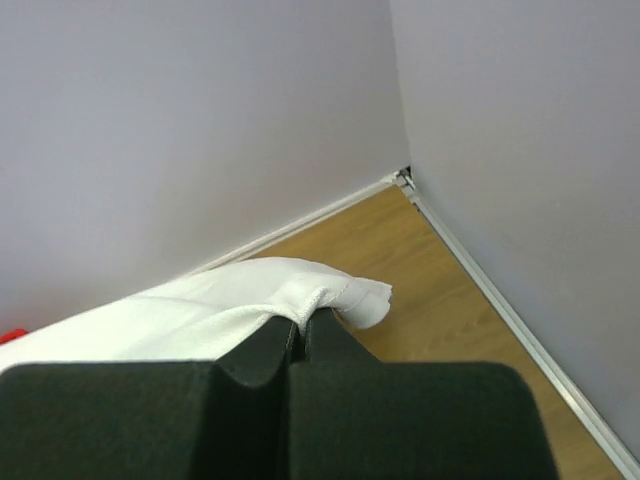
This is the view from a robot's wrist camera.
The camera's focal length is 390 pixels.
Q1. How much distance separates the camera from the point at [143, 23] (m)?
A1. I'd say 0.43 m.

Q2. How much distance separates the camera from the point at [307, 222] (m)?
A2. I'd say 0.73 m.

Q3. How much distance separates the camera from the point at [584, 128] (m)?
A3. I'd say 0.31 m.

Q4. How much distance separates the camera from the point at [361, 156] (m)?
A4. I'd say 0.68 m.

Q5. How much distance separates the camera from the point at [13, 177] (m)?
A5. I'd say 0.50 m.

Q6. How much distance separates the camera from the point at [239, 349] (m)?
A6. I'd say 0.09 m.

